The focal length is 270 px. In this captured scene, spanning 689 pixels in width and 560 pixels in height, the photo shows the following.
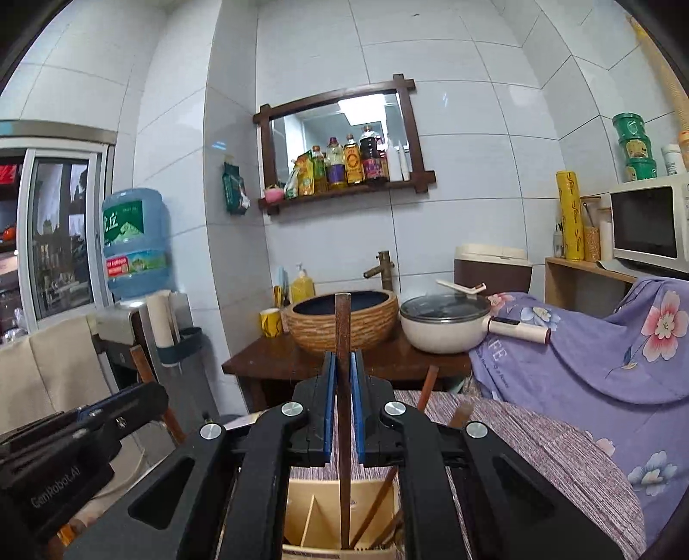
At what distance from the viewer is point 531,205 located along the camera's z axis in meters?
0.906

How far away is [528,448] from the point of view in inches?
11.39

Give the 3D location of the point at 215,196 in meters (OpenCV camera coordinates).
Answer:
(-0.474, -0.348, 0.851)

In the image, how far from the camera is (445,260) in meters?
1.046

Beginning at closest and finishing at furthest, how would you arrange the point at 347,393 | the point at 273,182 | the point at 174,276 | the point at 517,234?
the point at 347,393 < the point at 174,276 < the point at 517,234 < the point at 273,182

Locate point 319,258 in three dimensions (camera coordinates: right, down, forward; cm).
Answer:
(-10.8, -14.3, 116.2)

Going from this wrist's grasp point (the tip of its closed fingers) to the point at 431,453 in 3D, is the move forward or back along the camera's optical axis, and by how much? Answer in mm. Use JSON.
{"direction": "back", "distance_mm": 72}

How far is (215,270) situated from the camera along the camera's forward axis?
851 millimetres

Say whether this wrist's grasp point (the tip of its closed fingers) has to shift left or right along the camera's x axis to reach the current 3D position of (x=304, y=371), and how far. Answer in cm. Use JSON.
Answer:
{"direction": "left", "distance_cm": 11.8}

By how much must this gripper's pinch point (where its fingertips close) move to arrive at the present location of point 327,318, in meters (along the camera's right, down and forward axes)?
(-0.048, 0.040, 0.608)

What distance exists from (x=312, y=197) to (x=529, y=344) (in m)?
0.929

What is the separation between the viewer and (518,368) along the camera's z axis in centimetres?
56.1

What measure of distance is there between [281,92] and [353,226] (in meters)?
0.815

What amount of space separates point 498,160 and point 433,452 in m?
1.222

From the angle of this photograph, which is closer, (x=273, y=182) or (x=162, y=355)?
(x=162, y=355)

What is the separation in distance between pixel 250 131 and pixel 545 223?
143.7cm

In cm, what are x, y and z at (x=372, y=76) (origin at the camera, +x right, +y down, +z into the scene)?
(13.1, -100.2, 93.5)

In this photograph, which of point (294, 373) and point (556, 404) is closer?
point (556, 404)

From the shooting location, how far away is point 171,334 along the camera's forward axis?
696 mm

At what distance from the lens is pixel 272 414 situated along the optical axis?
0.074 meters

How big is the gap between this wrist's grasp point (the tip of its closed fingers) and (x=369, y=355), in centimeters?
67.4

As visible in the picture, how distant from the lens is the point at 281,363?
0.804 meters

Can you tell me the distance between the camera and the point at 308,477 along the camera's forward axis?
334 mm

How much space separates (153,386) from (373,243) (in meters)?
1.048

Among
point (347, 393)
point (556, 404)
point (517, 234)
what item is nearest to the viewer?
point (347, 393)

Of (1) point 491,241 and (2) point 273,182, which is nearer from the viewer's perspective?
(1) point 491,241

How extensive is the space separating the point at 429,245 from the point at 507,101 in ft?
2.737
